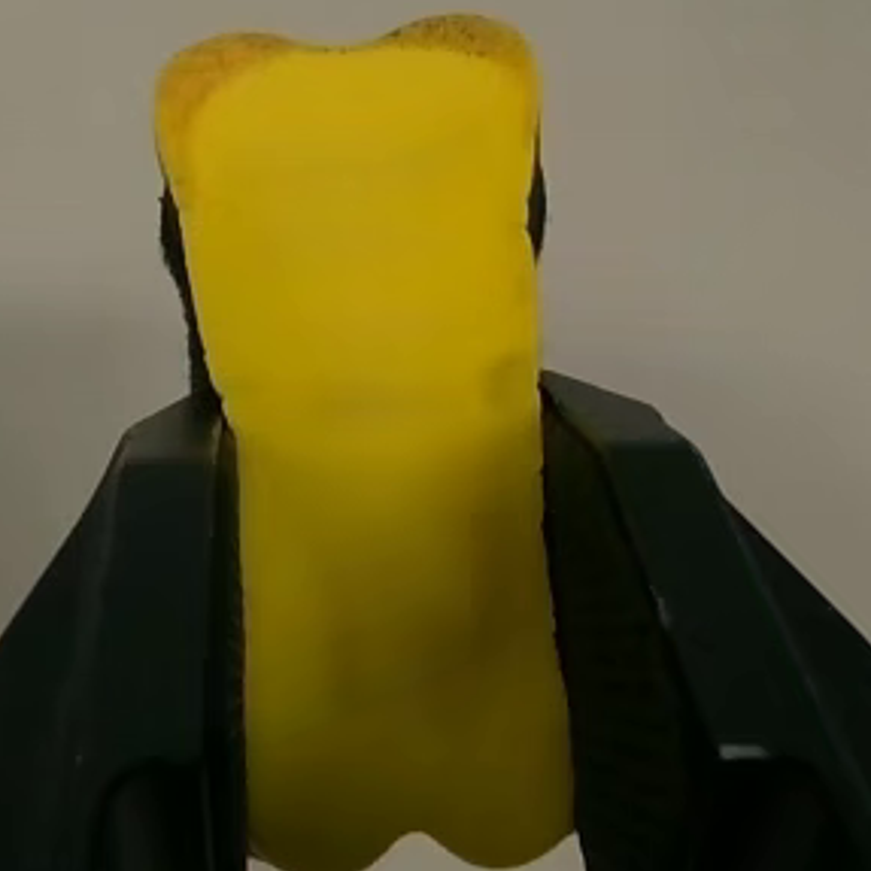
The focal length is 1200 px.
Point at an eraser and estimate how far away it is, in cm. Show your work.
Location: (377, 471)
Opposite edges: (343, 47), (397, 840)
Span in pixels = √((397 − 343)² + (840 − 47)²) = 795 px
Real span ≈ 6.0 cm
Depth = focal length × real span ÷ span in pixels = 1200 × 6.0 ÷ 795 = 9.1 cm
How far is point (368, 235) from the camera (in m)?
0.090
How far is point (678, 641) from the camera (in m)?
0.066
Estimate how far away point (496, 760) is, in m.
0.082
